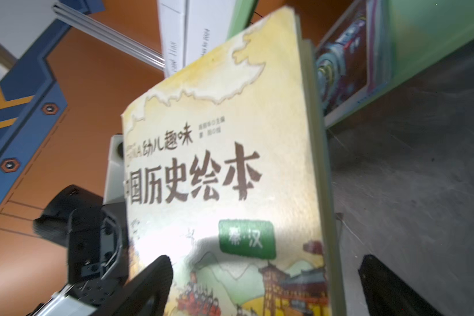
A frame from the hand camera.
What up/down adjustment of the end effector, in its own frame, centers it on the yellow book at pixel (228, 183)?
It's 38 mm up.
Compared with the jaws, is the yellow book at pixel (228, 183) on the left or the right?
left
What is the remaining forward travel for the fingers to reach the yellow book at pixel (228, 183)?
11 mm ahead.
